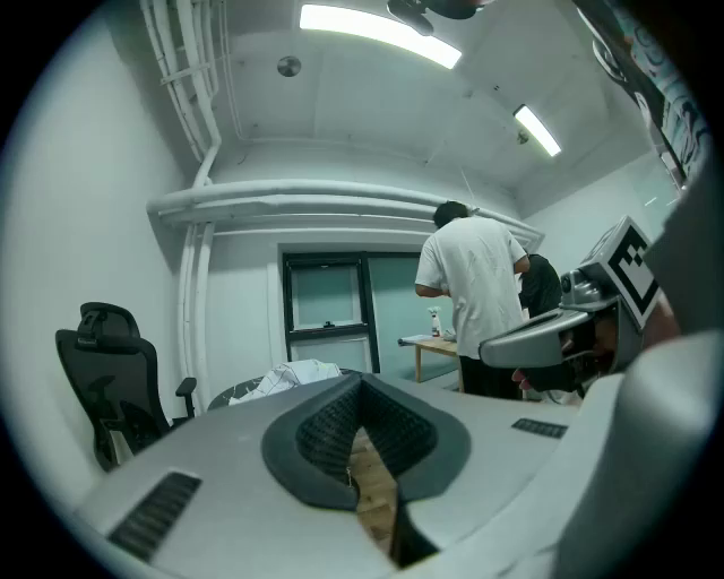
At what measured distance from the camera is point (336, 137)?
1.732m

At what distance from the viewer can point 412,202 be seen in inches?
55.07

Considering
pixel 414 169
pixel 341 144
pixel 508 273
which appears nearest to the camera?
pixel 508 273

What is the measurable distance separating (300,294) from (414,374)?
1649mm

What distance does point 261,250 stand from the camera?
4.775 ft

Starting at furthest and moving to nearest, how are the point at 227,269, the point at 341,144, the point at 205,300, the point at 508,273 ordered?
the point at 341,144 → the point at 227,269 → the point at 205,300 → the point at 508,273

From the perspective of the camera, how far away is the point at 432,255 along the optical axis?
2.829 ft

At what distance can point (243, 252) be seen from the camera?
4.623 ft

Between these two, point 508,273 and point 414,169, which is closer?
point 508,273

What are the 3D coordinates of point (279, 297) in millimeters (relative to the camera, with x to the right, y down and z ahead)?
(-743, 115, 1498)

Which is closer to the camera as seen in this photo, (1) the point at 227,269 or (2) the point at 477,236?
(2) the point at 477,236

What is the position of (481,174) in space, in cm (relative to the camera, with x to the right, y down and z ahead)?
(222.5, -204.1, 240.8)

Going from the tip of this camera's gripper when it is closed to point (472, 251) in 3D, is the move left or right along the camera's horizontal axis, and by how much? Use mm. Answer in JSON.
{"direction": "right", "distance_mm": 521}

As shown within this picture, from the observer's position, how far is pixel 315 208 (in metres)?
1.346

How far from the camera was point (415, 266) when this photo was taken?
220.3 cm

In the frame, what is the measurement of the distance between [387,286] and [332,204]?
3.709 ft

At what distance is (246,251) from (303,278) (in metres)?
0.657

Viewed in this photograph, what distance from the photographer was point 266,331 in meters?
1.331

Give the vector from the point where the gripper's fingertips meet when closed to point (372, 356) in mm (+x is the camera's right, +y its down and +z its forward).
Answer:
(131, 726, 1669)

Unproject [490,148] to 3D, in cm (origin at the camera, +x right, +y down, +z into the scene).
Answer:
(205.6, -216.7, 185.1)

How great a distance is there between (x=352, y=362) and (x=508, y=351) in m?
1.857

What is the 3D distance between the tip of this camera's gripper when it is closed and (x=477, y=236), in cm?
87.0

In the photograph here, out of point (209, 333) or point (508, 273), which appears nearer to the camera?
point (508, 273)

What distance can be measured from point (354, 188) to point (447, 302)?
1897 millimetres

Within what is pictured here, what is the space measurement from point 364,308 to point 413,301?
65.2cm

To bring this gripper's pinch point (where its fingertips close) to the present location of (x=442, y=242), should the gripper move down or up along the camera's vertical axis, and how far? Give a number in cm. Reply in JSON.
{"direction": "up", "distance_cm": 27.6}

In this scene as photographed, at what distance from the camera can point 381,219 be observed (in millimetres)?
1759
